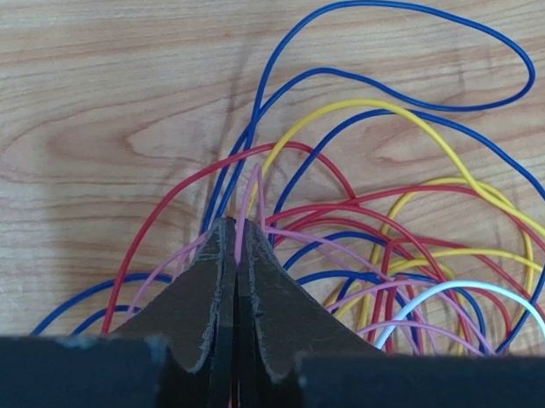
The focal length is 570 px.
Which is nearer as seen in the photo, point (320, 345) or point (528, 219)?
point (320, 345)

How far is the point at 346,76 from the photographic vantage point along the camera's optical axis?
0.610ft

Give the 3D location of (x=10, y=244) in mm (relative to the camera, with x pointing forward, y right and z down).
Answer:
(160, -75, 12)

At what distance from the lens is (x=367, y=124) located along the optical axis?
196 mm

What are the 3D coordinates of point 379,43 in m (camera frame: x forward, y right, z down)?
(0.194, 0.036, -0.055)

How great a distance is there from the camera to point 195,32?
17.2 cm

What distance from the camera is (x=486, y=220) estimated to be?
21.6 cm

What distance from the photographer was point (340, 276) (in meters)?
0.19

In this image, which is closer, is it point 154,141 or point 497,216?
point 154,141

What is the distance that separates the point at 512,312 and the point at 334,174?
3.61 inches

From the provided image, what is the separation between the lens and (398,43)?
0.20 meters

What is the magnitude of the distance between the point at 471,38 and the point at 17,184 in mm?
162

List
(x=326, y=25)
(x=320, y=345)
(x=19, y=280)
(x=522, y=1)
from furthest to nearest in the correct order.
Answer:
1. (x=522, y=1)
2. (x=326, y=25)
3. (x=19, y=280)
4. (x=320, y=345)

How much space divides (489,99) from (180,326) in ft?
0.56

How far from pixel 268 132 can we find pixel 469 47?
8.3 cm

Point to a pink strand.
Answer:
(242, 210)

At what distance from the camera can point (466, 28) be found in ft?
0.68

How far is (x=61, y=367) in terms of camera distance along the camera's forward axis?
1.26 inches
